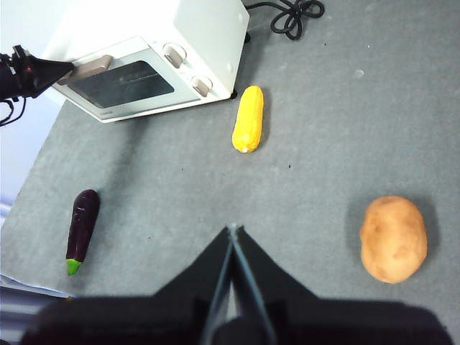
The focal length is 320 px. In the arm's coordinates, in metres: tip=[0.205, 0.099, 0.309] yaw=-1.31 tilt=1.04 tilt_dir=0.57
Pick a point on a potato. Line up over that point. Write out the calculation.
Potato: at (393, 238)
Where the gripper would land: (360, 331)
Gap right in the image ~ 0.058 m
Gap up in the image ~ 0.073 m
Image right, in the arm's axes = (cos(yaw), sin(yaw)) = (cos(-1.31), sin(-1.31)) = (0.258, -0.966)
Image up, in the arm's axes = (-sin(yaw), cos(yaw)) = (0.966, 0.258)
Move = gap right * image right + gap up * image up = 0.058 * (0.258, -0.966) + 0.073 * (0.966, 0.258) = (0.085, -0.037) m
New position = tip + move = (0.205, 0.099) + (0.085, -0.037) = (0.290, 0.062) m
Length of the move = sqrt(0.085**2 + (-0.037)**2) = 0.093 m
Lined up to begin with (within 0.02 m)? 0.093 >= 0.02, so no
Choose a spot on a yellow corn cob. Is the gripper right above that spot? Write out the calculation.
Yellow corn cob: at (248, 118)
Where the gripper would land: (360, 331)
Gap right in the image ~ -0.102 m
Gap up in the image ~ 0.312 m
Image right, in the arm's axes = (cos(yaw), sin(yaw)) = (cos(-1.31), sin(-1.31)) = (0.258, -0.966)
Image up, in the arm's axes = (-sin(yaw), cos(yaw)) = (0.966, 0.258)
Move = gap right * image right + gap up * image up = -0.102 * (0.258, -0.966) + 0.312 * (0.966, 0.258) = (0.275, 0.179) m
New position = tip + move = (0.205, 0.099) + (0.275, 0.179) = (0.480, 0.278) m
Length of the move = sqrt(0.275**2 + 0.179**2) = 0.328 m
Lined up (within 0.02 m)? 0.328 >= 0.02, so no
